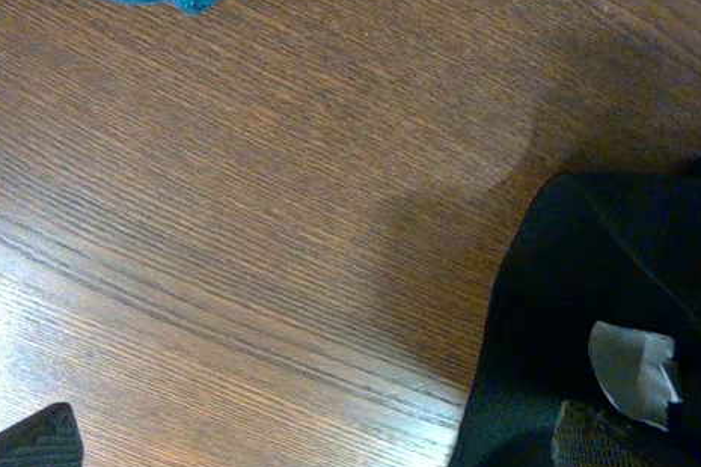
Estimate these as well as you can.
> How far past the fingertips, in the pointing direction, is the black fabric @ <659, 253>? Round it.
Approx. 0.06 metres.
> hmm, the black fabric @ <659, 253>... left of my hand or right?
I'm going with right.
